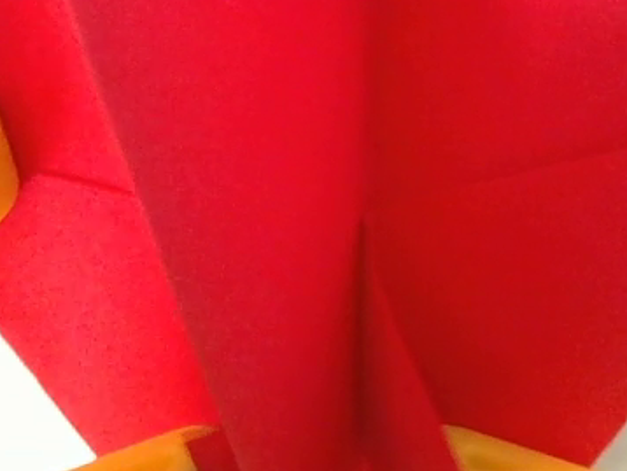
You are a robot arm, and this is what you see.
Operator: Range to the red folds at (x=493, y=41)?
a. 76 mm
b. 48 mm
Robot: a
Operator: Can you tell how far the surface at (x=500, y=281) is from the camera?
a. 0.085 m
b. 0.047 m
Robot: a
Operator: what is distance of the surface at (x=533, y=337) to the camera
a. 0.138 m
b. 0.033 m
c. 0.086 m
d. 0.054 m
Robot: c
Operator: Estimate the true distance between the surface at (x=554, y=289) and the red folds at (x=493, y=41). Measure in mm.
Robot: 30 mm.
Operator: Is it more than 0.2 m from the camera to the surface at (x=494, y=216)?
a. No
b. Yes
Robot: a
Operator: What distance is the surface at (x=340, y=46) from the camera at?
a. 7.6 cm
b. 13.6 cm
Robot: a
